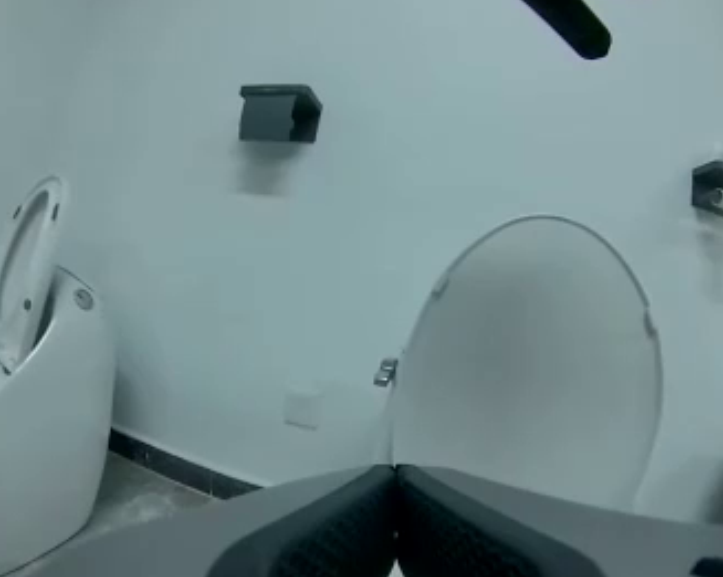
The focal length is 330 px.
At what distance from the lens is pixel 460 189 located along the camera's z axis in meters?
0.76

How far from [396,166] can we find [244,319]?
0.56 meters

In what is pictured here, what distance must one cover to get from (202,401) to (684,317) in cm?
136.8

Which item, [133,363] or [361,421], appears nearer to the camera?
[361,421]

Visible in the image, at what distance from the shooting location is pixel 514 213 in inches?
29.01

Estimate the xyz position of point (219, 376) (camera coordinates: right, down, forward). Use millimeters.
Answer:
(-403, 247, 898)

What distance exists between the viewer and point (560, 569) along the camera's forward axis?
0.146ft

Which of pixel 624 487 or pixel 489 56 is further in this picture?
pixel 489 56

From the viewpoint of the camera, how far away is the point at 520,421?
1.322 ft

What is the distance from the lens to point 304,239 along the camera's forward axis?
0.84 m

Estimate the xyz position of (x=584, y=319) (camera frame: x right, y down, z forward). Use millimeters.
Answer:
(311, 41, 405)

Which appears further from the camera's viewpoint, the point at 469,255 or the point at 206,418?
the point at 206,418

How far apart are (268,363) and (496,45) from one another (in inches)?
41.10

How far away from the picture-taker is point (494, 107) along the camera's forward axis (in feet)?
2.44

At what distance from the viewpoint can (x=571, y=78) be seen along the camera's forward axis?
69.9 centimetres

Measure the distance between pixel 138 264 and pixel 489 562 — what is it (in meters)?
1.17

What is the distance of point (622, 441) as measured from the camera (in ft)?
1.16

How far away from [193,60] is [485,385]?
1.23 meters

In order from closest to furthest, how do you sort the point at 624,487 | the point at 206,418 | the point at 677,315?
the point at 624,487 → the point at 677,315 → the point at 206,418

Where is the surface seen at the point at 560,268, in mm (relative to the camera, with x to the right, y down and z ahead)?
(283, -31, 428)

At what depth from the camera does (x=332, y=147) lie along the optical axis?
2.710 ft

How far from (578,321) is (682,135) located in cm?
77.3

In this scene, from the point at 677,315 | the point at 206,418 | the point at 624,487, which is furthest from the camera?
the point at 206,418
